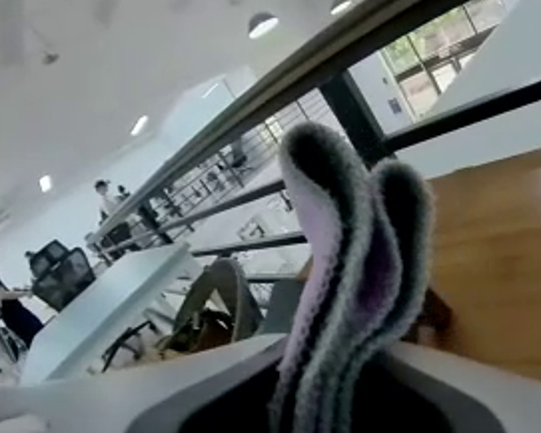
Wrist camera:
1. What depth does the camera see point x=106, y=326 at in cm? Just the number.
93.7
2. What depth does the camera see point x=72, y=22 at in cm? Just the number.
382.1
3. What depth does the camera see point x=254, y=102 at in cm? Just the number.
69.0
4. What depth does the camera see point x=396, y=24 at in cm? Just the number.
40.9
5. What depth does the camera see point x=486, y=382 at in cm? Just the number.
6.3
